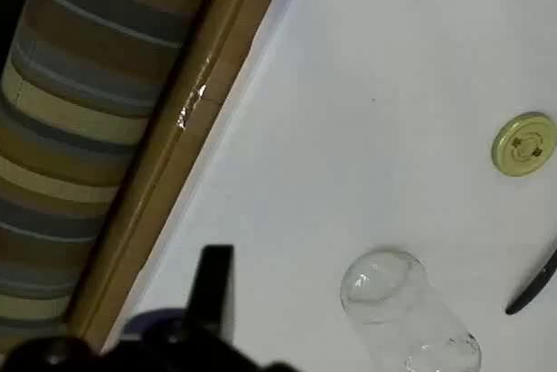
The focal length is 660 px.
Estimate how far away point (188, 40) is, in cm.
57.7
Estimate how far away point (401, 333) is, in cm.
58.8
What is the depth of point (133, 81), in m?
0.542
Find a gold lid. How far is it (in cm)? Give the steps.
Location: (528, 135)
Opposite edges: (499, 170), (550, 118)
Apparent size = sqrt((550 - 499)**2 + (170 - 118)**2) = 73 px
True size ~ 6.7 cm
Depth = focal length * true size / apparent size = 660 * 6.7 / 73 = 60.6 cm
